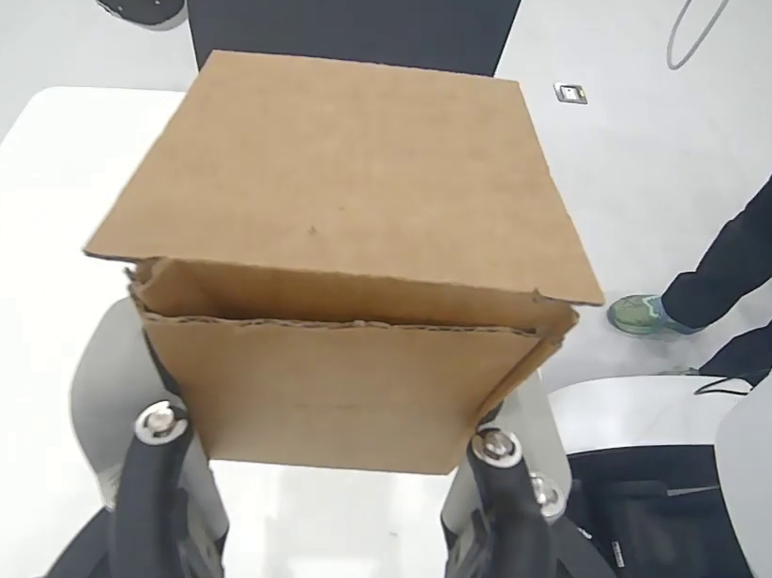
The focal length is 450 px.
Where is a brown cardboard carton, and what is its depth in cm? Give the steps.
Location: (356, 249)
Edge pixels: (89, 244), (596, 285)
Apparent size = √((596 − 89)² + (285 − 244)²) = 509 px
Real size ≈ 8.2 cm
Distance from the camera = focal length × real size ÷ apparent size = 450 × 8.2 ÷ 509 = 7.2 cm
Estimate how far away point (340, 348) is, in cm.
7.8
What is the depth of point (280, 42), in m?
1.018
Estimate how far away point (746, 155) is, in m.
1.646
